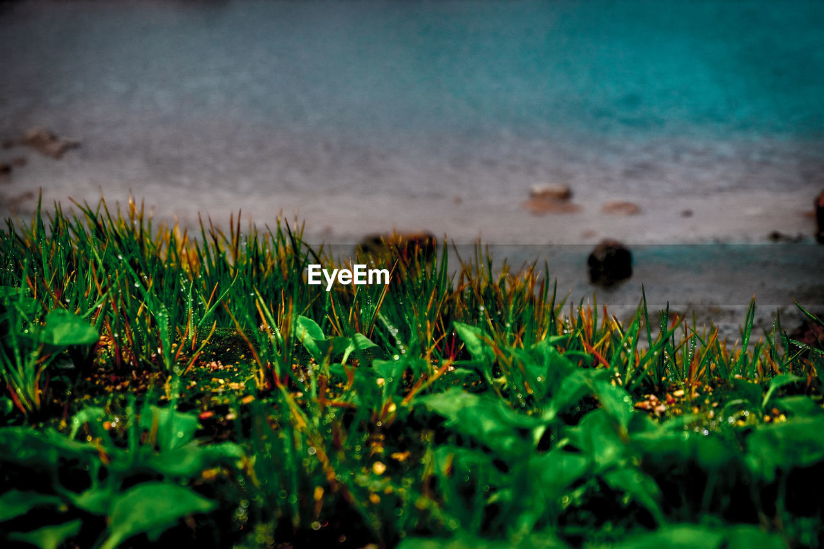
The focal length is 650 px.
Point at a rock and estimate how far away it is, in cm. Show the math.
Pixel: (400, 246)
Edges: (358, 246), (437, 246)
Size in the image = 437 - 358 = 79 px
Physical size ≈ 15.0 cm
Distance from the camera = focal length × physical size / size in the image = 650 × 15.0 / 79 = 123.4 cm
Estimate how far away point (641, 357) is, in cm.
95.1
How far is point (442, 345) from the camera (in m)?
1.016
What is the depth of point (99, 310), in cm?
96.5
